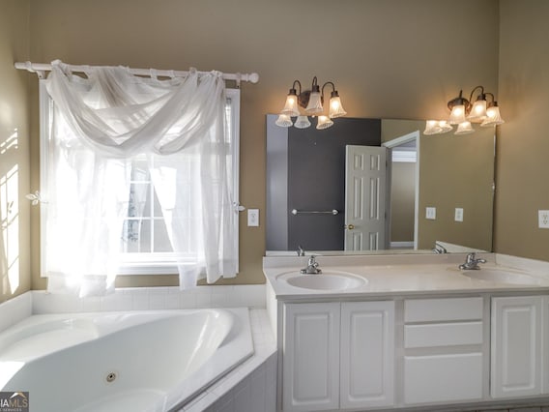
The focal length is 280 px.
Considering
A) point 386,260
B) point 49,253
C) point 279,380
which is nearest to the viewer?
point 279,380

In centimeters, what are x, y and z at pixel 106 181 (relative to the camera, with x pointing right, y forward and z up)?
(-97, 162, 14)

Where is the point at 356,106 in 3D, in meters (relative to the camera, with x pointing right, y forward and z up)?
(0.58, 1.95, 0.70)

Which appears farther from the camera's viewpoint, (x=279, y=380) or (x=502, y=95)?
(x=502, y=95)

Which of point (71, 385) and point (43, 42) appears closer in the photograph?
point (71, 385)

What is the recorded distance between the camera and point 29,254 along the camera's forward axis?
5.74 feet

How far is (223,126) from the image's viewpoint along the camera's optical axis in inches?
68.0

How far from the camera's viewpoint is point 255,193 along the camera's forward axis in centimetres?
188

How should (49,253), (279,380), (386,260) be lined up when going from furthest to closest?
(386,260) → (49,253) → (279,380)

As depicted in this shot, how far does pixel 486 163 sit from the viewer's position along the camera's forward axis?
6.79 ft

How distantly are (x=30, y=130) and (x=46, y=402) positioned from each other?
1.52m

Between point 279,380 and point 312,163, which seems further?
point 312,163

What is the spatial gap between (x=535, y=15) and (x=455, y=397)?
241 centimetres

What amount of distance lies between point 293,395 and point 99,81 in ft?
6.57

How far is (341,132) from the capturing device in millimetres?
1936

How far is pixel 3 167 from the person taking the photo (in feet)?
5.10

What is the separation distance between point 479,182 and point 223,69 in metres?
2.03

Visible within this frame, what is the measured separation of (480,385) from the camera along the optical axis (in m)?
1.48

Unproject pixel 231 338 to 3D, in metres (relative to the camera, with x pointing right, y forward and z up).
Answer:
(-0.22, 1.45, -0.69)

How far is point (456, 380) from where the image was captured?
146cm

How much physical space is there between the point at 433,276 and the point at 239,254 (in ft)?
4.06

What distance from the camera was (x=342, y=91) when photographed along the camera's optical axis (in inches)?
76.4

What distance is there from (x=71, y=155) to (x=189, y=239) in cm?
83
